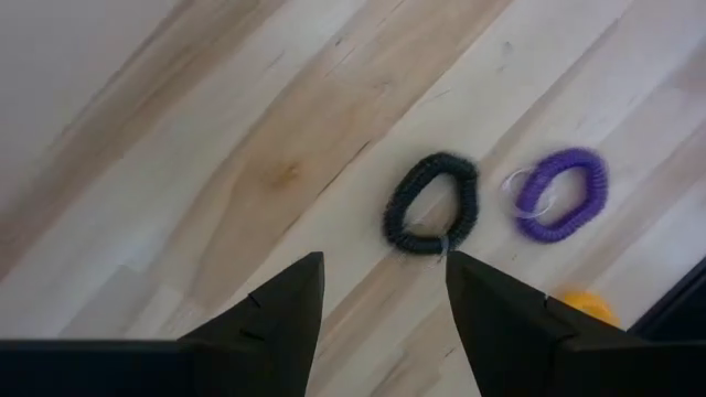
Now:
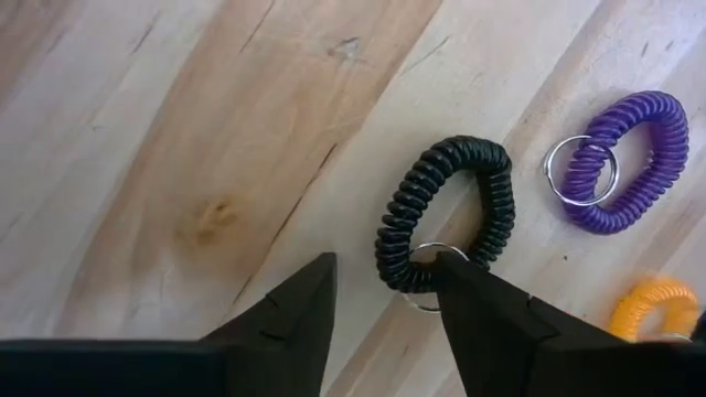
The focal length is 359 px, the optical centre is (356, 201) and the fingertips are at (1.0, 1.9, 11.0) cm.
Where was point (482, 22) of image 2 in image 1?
[472, 85]
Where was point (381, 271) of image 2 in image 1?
[382, 233]
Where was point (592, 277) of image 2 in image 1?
[534, 277]
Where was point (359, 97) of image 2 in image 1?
[387, 117]
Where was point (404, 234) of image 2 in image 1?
[401, 212]
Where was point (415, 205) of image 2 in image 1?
[410, 193]
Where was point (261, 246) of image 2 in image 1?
[309, 199]
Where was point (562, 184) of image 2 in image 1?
[515, 200]
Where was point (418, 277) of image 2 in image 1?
[407, 239]
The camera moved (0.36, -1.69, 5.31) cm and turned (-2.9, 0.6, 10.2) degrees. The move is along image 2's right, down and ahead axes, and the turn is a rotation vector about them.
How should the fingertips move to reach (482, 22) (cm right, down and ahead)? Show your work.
Same point in image 1: (472, 85)
Lens distortion: small
Corrected for the turn = (472, 85) rotated by (2.9, -0.6, -10.2) degrees = (446, 46)
Shift in x = 446 − 482 = -36 px
Pixels from centre = 446 − 356 = 90 px
Depth = (focal length × move right − pixels from centre × move ahead) / shift = (359 × 0.36 − 90 × 5.31) / (-36) = (129.24 − 477.9) / (-36) = -348.66 / (-36) = 9.7 cm
Right of the camera = (x − centre x) × depth / focal length = (482 − 356) × 9.7 / 359 = 3.4 cm
Down from the camera = (y − centre y) × depth / focal length = (22 − 201) × 9.7 / 359 = -4.8 cm
Offset = (right, down, depth) − fingertips = (3.4, -4.8, 9.7) − (1.0, 1.9, 11.0) = (2.4, -6.7, -1.3) cm
If I closed now, would that point be between the fingertips? no
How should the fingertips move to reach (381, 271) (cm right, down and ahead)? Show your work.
Same point in image 1: (382, 233)
Lens distortion: small
Corrected for the turn = (382, 233) rotated by (2.9, -0.6, -10.2) degrees = (382, 210)
Shift in y = 210 − 271 = -61 px
Pixels from centre = 210 − 201 = 9 px
Depth = (focal length × move down − pixels from centre × move ahead) / shift = (359 × (-1.69) − 9 × 5.31) / (-61) = (-606.71 − 47.79) / (-61) = -654.5 / (-61) = 10.7 cm
Right of the camera = (x − centre x) × depth / focal length = (381 − 356) × 10.7 / 359 = 0.7 cm
Down from the camera = (y − centre y) × depth / focal length = (271 − 201) × 10.7 / 359 = 2.1 cm
Offset = (right, down, depth) − fingertips = (0.7, 2.1, 10.7) − (1.0, 1.9, 11.0) = (-0.3, 0.2, -0.3) cm
If I closed now, would that point be between the fingertips? yes
